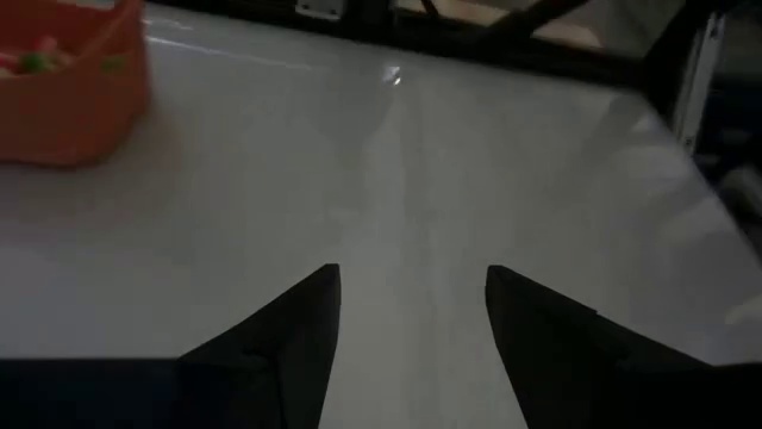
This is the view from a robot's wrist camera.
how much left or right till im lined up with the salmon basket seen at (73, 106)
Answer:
To line the gripper up with the salmon basket seen at (73, 106), it needs to move 20.0 centimeters to the left.
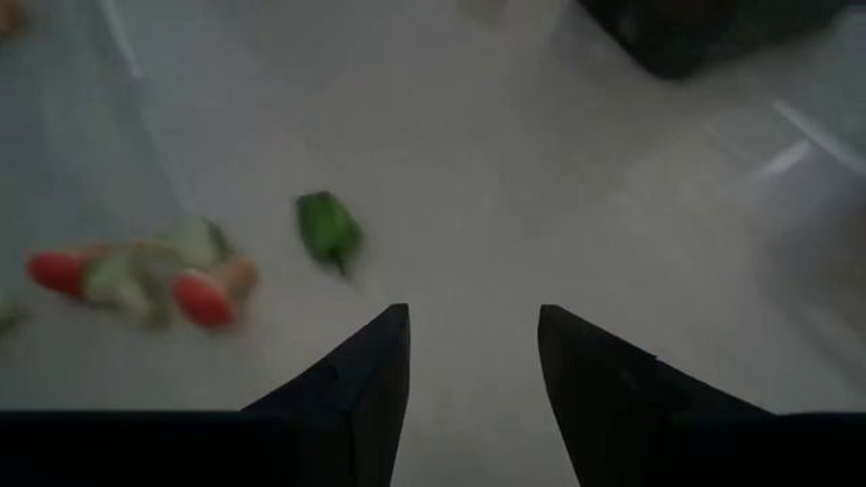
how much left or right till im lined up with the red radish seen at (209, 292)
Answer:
To line the gripper up with the red radish seen at (209, 292), it needs to move 11.0 centimeters to the left.
